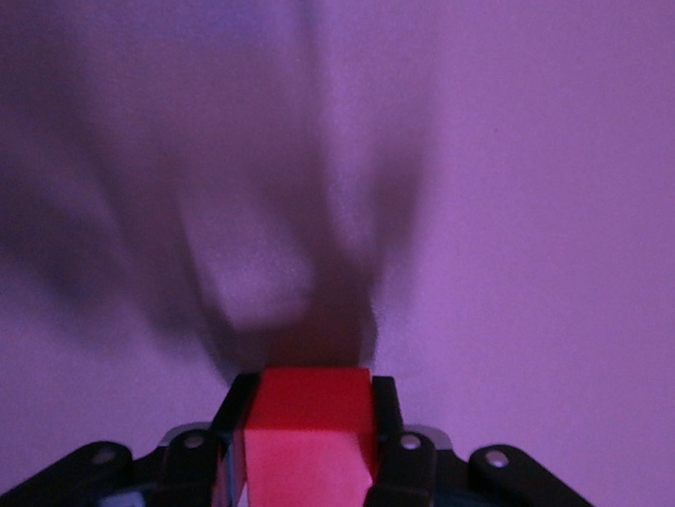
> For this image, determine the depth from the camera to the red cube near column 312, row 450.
12.7 centimeters
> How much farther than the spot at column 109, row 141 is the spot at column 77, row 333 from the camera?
2.6 centimeters
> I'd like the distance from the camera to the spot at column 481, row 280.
15.4 centimeters
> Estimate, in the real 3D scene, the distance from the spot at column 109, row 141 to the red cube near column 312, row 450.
9.1 centimeters
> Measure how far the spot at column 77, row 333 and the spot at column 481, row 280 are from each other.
12.2 centimeters
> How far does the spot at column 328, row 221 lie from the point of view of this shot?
13.6 centimeters
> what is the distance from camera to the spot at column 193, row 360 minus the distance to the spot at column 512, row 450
4.3 centimeters
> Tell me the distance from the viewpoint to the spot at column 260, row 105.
11.8 centimeters
